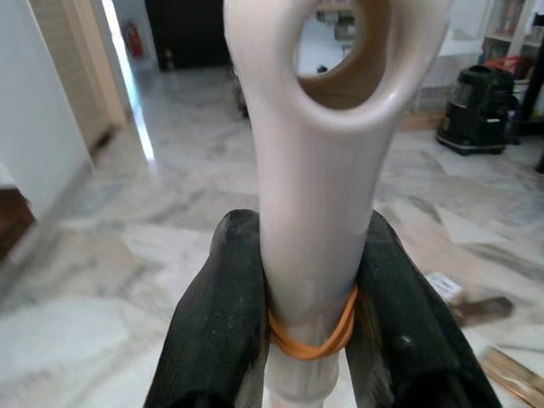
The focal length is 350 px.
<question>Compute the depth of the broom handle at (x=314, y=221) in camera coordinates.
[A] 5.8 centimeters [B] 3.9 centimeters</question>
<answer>[A] 5.8 centimeters</answer>
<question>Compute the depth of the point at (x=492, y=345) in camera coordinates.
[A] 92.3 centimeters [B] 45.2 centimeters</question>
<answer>[A] 92.3 centimeters</answer>
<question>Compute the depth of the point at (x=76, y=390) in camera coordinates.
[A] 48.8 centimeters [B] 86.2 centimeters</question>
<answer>[B] 86.2 centimeters</answer>
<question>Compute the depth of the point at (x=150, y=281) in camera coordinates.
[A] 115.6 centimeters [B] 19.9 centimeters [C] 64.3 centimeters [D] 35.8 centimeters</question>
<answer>[A] 115.6 centimeters</answer>
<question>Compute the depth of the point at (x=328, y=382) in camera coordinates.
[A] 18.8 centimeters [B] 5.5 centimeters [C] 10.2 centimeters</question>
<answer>[C] 10.2 centimeters</answer>
